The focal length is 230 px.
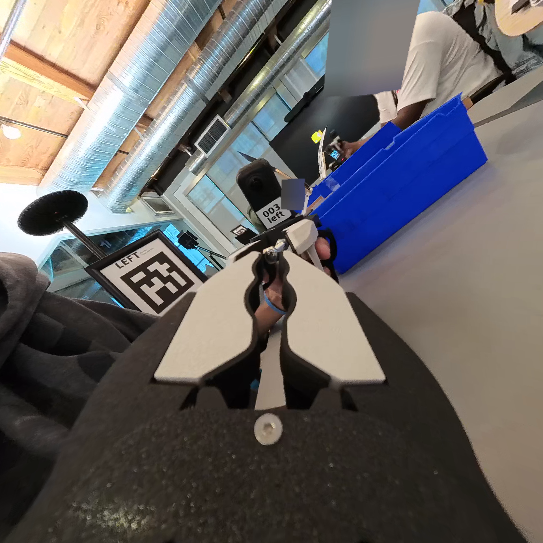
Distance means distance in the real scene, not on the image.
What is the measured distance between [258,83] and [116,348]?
15.823ft

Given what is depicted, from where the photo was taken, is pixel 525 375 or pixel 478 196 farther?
pixel 478 196

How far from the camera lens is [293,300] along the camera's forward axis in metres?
0.093

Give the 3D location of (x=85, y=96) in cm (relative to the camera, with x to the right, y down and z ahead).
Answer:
(-196.0, -184.1, 239.8)

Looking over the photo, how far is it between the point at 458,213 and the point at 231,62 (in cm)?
374.4

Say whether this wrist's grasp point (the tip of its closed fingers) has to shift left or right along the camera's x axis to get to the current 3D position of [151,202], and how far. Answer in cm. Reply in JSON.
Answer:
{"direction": "left", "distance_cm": 236.0}

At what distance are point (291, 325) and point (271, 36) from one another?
526.3cm

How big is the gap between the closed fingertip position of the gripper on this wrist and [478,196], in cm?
30.2

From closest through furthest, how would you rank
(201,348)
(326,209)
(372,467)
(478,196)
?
(372,467) → (201,348) → (478,196) → (326,209)

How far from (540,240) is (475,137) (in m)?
0.238

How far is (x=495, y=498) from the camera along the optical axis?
0.043 metres

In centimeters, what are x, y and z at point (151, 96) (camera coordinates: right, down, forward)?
(-132.4, -192.6, 251.3)

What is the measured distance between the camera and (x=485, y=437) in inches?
4.42

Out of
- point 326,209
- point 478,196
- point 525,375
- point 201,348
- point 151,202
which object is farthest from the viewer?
point 151,202

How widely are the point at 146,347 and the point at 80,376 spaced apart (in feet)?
0.963

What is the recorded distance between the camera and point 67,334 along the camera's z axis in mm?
304

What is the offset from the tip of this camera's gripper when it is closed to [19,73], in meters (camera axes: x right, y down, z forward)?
(-2.106, -1.645, 1.762)

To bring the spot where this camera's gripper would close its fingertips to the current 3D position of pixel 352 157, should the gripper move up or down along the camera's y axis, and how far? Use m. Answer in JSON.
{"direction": "up", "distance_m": 0.438}

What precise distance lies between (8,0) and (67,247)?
7.674 ft

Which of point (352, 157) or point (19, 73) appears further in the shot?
point (19, 73)

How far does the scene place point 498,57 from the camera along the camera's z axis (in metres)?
0.941

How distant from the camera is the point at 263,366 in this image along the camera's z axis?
35.2 cm

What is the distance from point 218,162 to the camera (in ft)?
16.230

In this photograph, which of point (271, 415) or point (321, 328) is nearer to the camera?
point (271, 415)

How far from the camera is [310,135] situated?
3.606 m

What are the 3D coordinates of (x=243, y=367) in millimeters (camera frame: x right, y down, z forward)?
(-9, 29, 69)

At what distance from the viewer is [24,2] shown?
4.764 feet
